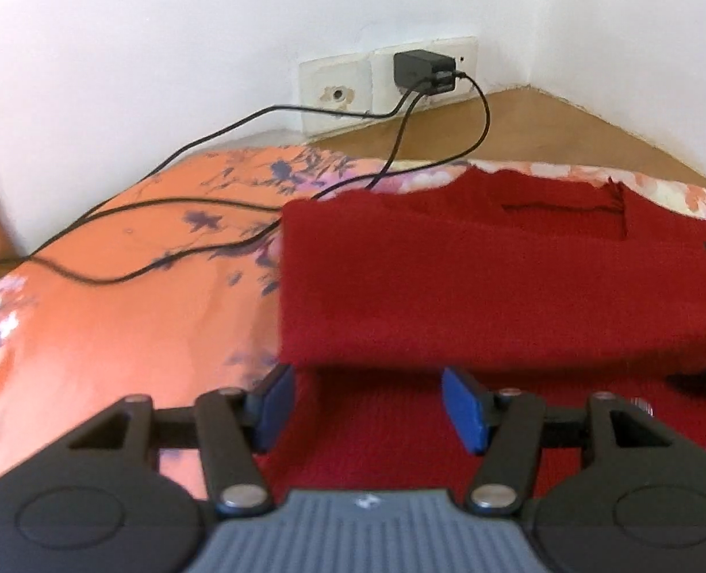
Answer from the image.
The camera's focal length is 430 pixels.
In this photo, of the orange floral sheet located at (76,329) and the spot at (115,153), the more distant one is the spot at (115,153).
In this photo, of the spot at (449,183) and the wall plug located at (424,70), the more distant one is the wall plug located at (424,70).
In this photo, of the red knitted sweater located at (507,283) and the spot at (188,238), the more distant one is the spot at (188,238).
In this photo, of the spot at (676,454) and the spot at (309,228), the more distant one is the spot at (309,228).
In this photo, of the spot at (514,502) and the spot at (360,114), the more distant one is the spot at (360,114).
